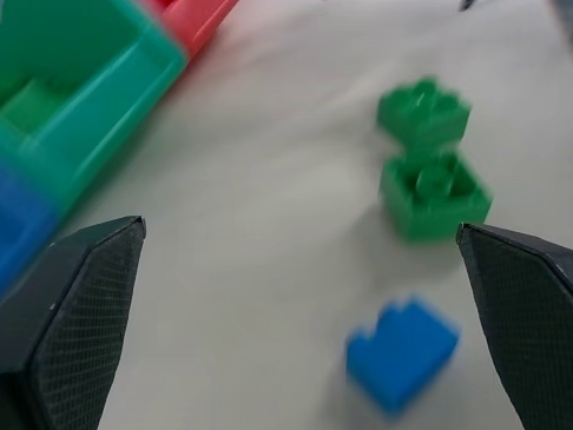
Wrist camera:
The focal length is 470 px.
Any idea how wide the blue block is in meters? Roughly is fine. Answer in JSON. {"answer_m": 0.02}
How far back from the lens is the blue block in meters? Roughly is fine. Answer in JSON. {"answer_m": 0.14}
